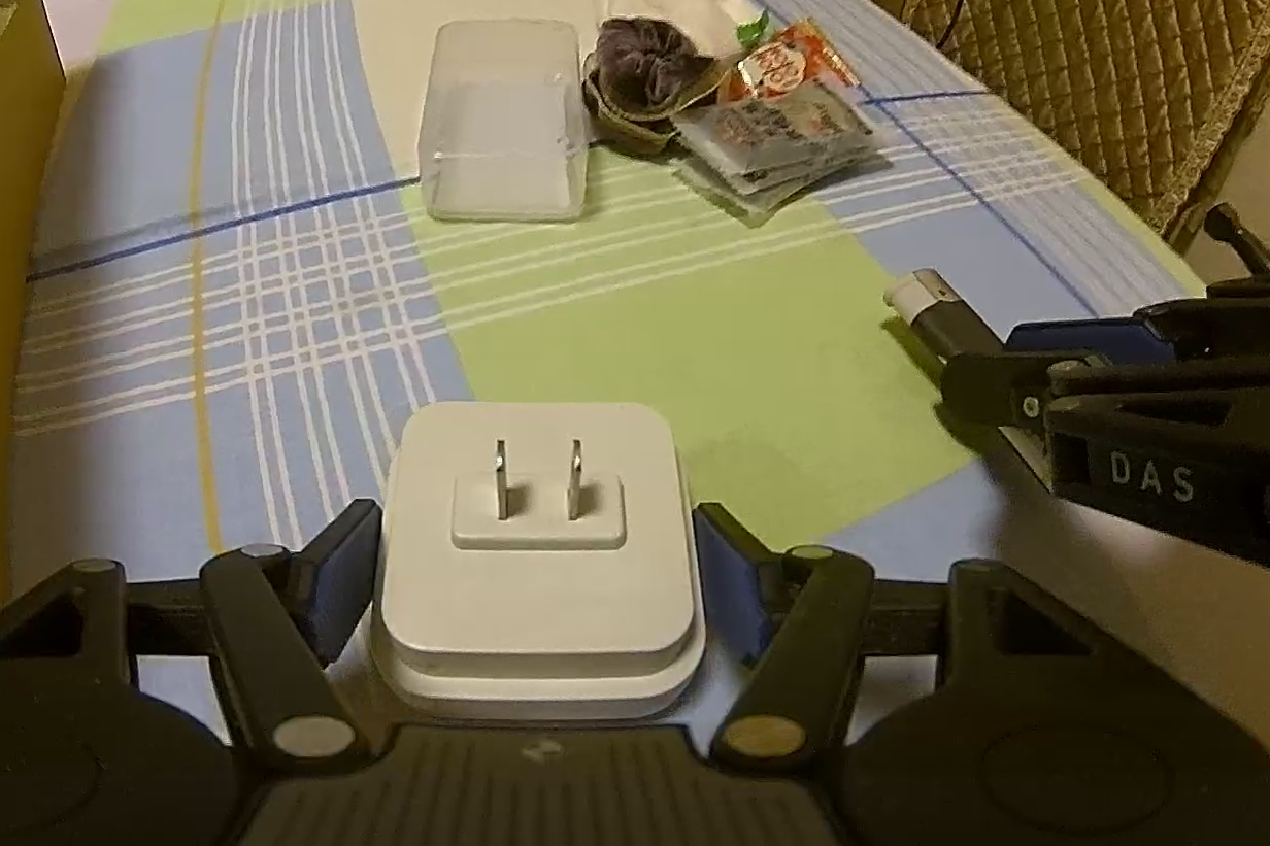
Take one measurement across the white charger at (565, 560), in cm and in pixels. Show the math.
Real span ~ 5.5 cm
Edge pixels: (381, 559), (697, 562)
Span in the image = sqrt((697 - 381)**2 + (562 - 559)**2) = 316 px
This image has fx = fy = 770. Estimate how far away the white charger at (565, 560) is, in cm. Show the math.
Distance = focal length * real span / span in the image = 770 * 5.5 / 316 = 13.4 cm
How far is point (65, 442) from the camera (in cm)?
19.2
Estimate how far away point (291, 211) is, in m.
0.26
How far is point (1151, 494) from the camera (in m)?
0.09
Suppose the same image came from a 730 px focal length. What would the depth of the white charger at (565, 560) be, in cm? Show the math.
Distance = focal length * real span / span in the image = 730 * 5.5 / 316 = 12.7 cm
